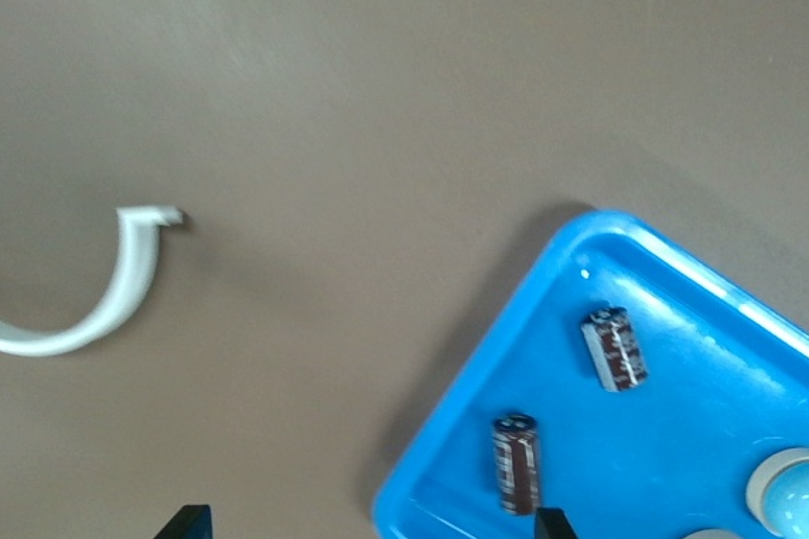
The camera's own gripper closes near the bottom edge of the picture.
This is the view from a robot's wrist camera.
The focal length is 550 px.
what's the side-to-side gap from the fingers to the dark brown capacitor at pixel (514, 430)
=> Right 78 millimetres.
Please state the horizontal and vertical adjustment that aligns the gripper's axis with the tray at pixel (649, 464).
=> Right 179 millimetres / down 50 millimetres.
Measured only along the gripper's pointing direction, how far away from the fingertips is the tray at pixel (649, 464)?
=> 213 millimetres.
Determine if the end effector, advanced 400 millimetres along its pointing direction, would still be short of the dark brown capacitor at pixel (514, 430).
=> No.
